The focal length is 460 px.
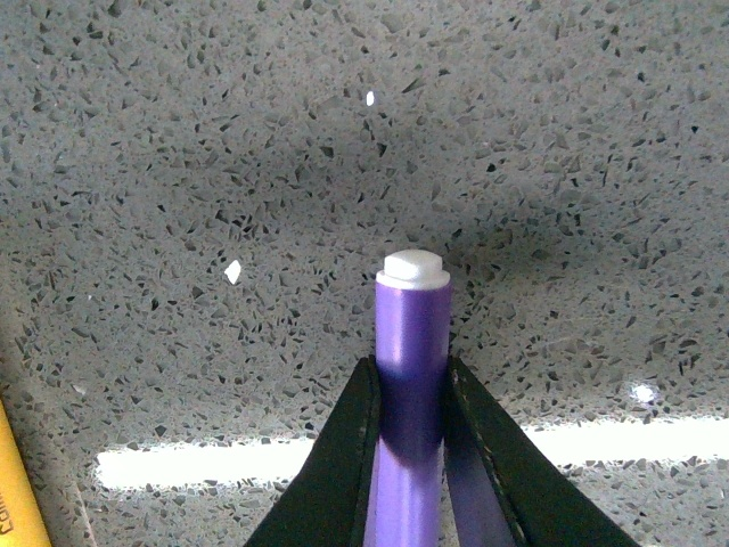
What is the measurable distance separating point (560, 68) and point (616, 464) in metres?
0.090

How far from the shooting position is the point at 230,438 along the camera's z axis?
0.360 ft

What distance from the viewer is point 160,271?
102 millimetres

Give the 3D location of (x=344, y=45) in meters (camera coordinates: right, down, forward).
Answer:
(-0.004, -0.047, 0.090)

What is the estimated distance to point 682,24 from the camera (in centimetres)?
8.7

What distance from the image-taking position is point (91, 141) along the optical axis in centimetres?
9.7

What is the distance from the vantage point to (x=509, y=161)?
0.093 m

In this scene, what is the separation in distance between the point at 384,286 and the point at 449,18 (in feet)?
0.177

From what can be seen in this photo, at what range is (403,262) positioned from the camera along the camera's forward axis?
87 mm

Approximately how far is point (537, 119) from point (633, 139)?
20 millimetres

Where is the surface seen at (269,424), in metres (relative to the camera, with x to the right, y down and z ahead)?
(-0.023, 0.034, 0.108)

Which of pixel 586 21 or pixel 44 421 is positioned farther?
pixel 44 421

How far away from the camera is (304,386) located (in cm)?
10.6

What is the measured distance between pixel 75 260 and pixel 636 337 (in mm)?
127

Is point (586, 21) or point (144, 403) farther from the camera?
point (144, 403)

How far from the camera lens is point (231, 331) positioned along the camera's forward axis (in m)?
0.104
